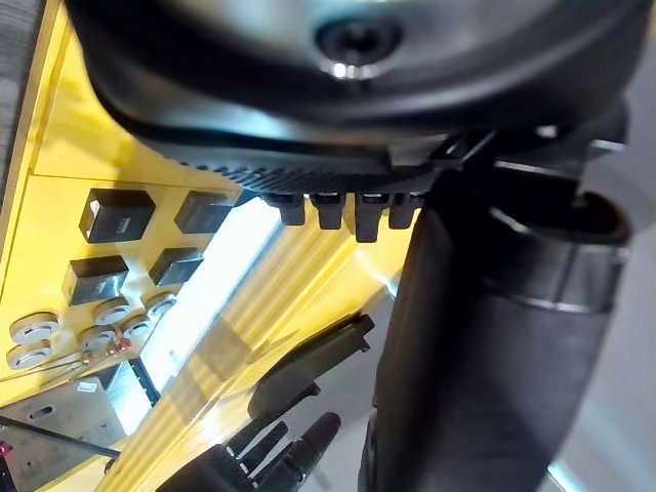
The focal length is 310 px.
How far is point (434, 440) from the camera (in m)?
0.058
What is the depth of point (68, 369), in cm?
102.1
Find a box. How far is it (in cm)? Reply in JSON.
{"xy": [117, 215], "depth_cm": 64.0}
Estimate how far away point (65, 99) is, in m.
0.460
